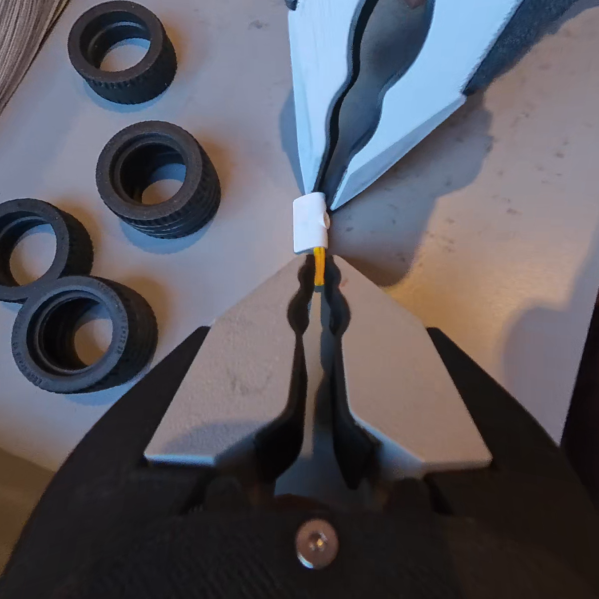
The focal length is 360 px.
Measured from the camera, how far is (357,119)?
0.533 feet

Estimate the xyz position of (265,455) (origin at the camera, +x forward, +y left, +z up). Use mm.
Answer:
(70, 6, -30)

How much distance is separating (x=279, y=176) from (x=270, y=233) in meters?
0.027

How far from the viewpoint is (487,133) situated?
15.8cm

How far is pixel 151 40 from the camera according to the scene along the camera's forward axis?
0.159 meters

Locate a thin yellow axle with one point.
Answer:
(319, 266)

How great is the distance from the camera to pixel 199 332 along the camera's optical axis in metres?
0.095

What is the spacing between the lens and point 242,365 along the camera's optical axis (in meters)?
0.085

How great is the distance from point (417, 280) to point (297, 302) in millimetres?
68

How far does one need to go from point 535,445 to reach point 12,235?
0.198m

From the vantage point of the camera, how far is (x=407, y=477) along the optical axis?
0.063 m

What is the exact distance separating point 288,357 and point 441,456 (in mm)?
39

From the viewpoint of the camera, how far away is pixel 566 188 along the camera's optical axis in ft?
0.496

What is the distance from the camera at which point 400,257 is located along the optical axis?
15.2 cm

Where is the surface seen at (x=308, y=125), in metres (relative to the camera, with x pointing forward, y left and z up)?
(0.131, -0.004, 0.064)
